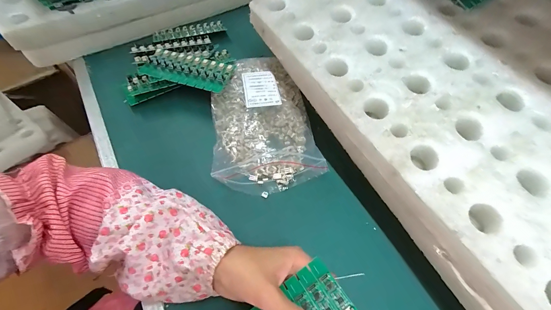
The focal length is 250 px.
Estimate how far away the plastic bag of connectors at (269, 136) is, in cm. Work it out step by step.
Endpoints: (265, 57), (265, 198)
Actual span ≈ 21.2 cm
Span in the image = 198 - 57 = 141 px
Distance from the camera = focal length * actual span / span in the image = 250 * 21.2 / 141 = 37.6 cm
